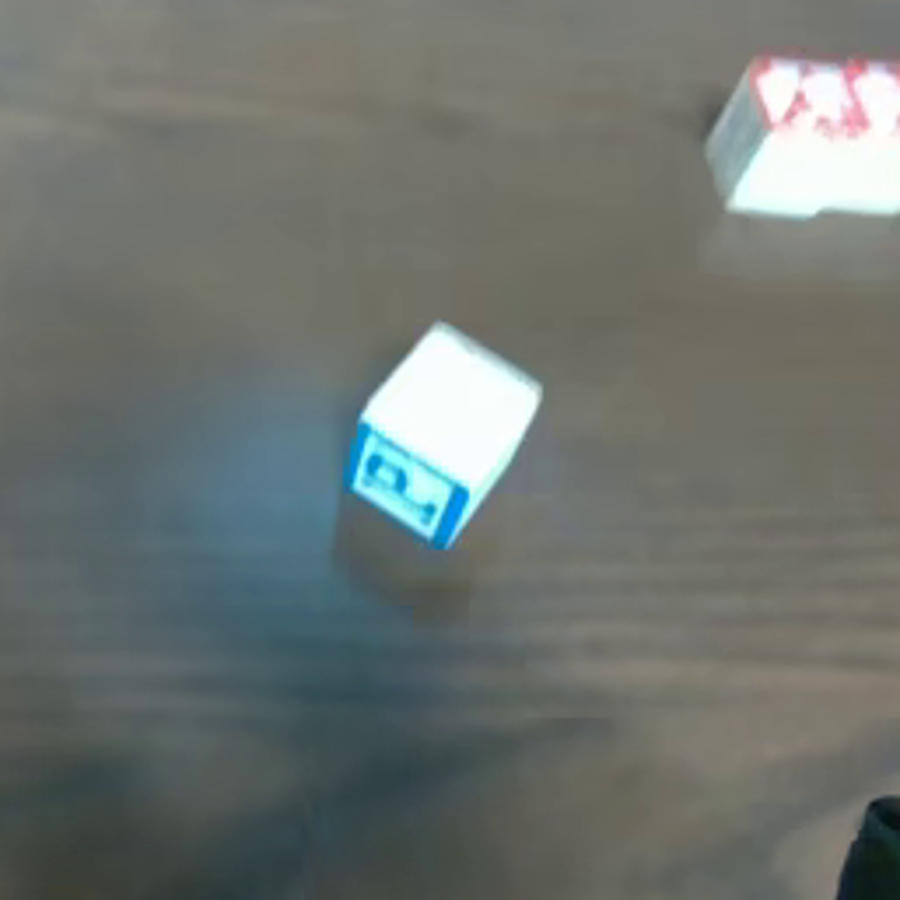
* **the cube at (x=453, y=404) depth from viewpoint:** 25.1 cm
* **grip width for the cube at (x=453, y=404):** 3.1 cm
